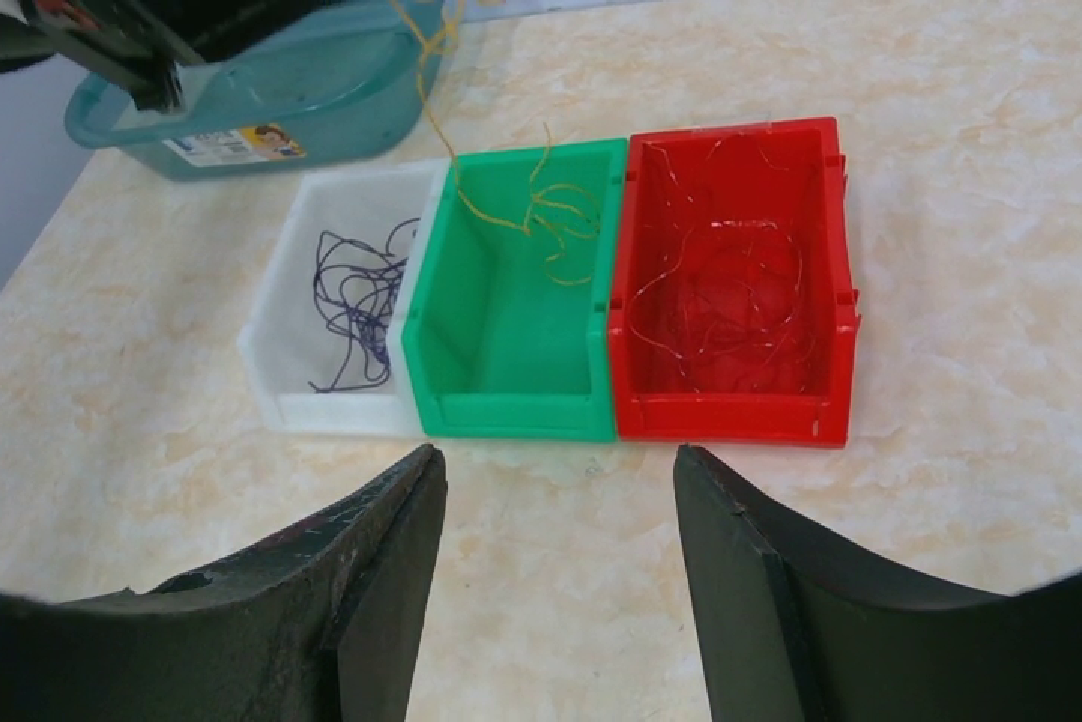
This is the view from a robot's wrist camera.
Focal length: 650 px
The width of the red bin at (731,420) is 11.9 centimetres.
Along its longest axis, the red bin at (731,420) measures 18.1 centimetres.
The nearer to the camera, of the red bin at (731,420) and the white bin at (332,411), is the red bin.
The red bin at (731,420) lies at a distance from the white bin at (332,411) of about 24.8 centimetres.
